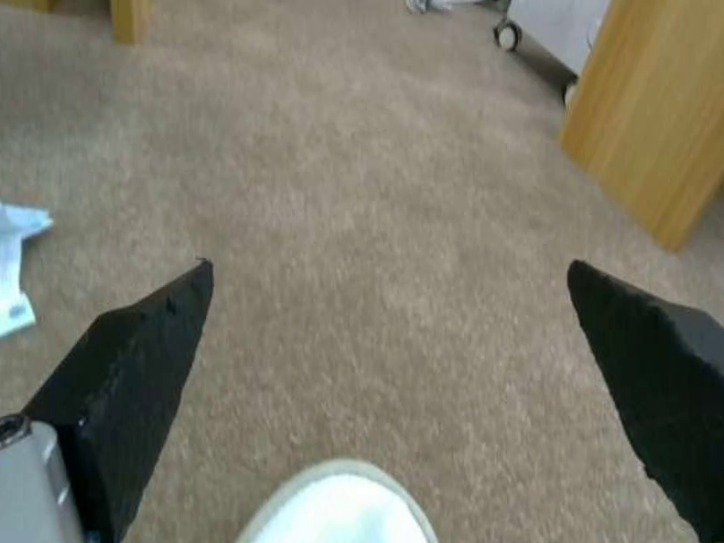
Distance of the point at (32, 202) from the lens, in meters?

Around 0.339 m.

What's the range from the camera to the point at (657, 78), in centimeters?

Around 56.5 cm.

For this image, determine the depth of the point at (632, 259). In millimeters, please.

Around 540 mm.

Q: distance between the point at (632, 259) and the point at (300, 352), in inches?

Around 17.5 in.

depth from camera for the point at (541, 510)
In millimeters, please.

Around 286 mm.

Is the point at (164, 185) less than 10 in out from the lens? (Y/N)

N.

